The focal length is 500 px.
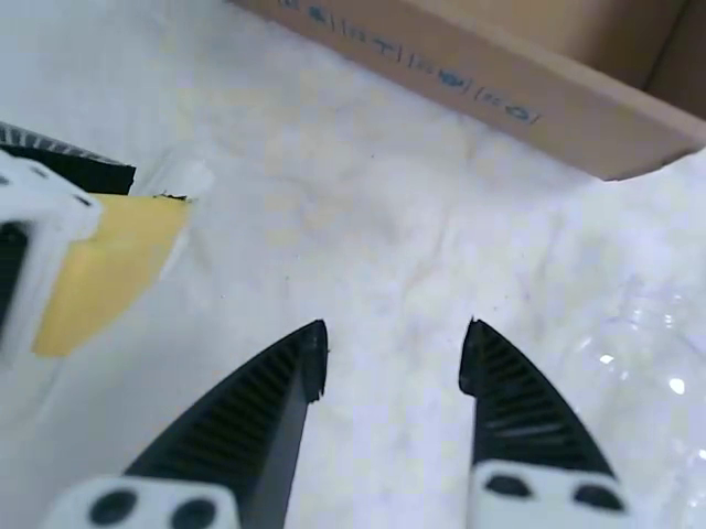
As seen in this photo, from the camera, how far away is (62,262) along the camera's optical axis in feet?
0.28

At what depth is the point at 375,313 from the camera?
0.18 meters

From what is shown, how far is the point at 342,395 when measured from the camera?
17.7 centimetres

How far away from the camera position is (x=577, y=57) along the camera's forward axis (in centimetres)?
18.0

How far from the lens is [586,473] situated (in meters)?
0.08

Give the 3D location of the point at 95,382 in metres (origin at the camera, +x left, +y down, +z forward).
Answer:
(0.094, 0.042, 0.176)

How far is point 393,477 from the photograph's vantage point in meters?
0.18

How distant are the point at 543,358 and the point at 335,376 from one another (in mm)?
74

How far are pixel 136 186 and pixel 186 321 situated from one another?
0.168 ft

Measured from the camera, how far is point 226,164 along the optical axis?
178 millimetres

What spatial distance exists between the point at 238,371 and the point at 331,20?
0.10 metres

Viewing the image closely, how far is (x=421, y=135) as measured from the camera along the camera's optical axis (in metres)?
0.18

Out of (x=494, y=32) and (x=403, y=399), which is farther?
(x=403, y=399)

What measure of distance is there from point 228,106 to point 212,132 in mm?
11

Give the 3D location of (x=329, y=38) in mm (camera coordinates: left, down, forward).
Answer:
(11, -73, 160)

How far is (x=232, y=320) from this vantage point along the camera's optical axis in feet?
0.58

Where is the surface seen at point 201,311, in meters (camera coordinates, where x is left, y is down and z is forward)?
(0.057, 0.017, 0.177)

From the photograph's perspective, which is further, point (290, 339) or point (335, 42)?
point (335, 42)

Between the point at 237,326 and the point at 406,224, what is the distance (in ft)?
0.23

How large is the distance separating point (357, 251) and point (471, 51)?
3.13 inches

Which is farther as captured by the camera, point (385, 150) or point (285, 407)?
point (385, 150)
